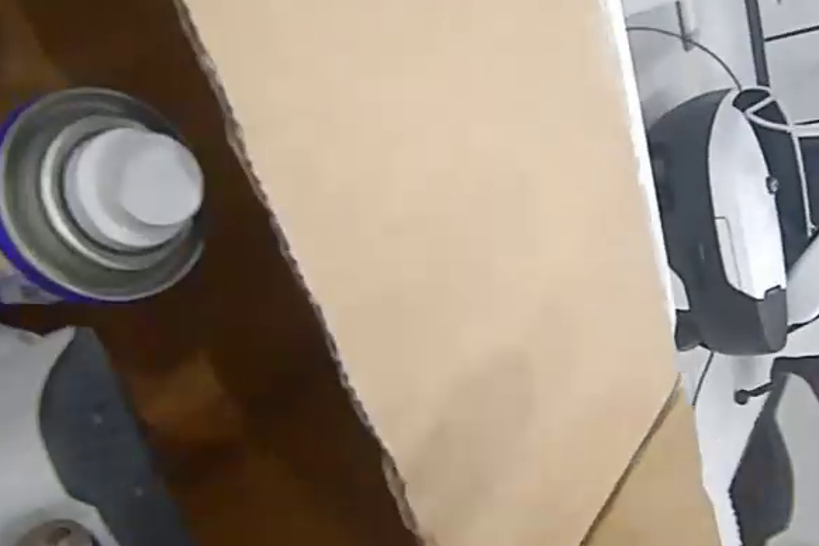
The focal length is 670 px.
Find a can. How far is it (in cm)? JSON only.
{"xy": [4, 232], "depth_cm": 12.1}
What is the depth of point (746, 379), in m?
2.577
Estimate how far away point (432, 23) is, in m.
0.120
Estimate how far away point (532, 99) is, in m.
0.145
